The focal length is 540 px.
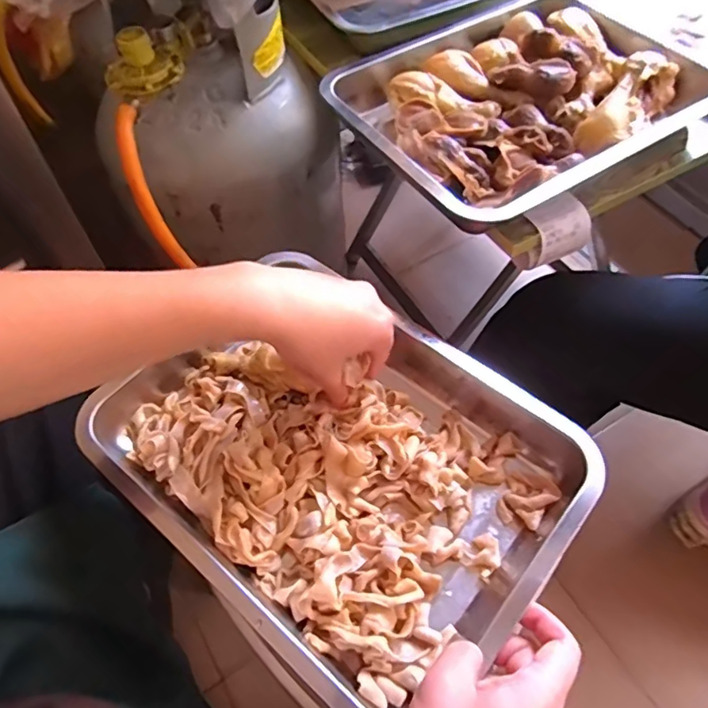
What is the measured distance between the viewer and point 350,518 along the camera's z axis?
414mm

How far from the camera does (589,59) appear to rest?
56.5 centimetres

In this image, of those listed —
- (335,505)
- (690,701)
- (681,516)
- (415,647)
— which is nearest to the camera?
(415,647)

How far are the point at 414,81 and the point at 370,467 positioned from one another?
1.303ft

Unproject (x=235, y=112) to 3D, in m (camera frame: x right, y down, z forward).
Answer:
(-0.135, -0.272, 0.616)

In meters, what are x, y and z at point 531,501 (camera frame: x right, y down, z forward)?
(0.136, 0.114, 0.421)

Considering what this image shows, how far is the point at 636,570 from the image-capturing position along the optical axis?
2.879 ft

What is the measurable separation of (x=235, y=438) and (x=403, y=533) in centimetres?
15.2

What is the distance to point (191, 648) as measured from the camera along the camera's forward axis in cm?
81.1

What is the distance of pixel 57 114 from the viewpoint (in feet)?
2.901

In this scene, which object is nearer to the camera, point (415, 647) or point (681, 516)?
point (415, 647)

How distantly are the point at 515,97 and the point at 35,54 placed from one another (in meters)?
0.715

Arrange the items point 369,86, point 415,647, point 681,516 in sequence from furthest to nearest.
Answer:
point 681,516, point 369,86, point 415,647

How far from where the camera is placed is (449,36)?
62.9 centimetres

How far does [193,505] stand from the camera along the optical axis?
1.343 ft

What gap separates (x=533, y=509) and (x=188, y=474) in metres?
0.269

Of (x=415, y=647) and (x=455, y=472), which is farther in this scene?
(x=455, y=472)

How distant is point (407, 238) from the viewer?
1.200 meters

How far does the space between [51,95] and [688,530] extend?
3.993ft

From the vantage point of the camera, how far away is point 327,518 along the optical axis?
0.399m

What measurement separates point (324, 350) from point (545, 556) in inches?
7.96

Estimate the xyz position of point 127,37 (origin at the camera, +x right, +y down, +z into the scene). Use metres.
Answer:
(-0.209, -0.291, 0.501)

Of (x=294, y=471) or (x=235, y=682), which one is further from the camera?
(x=235, y=682)
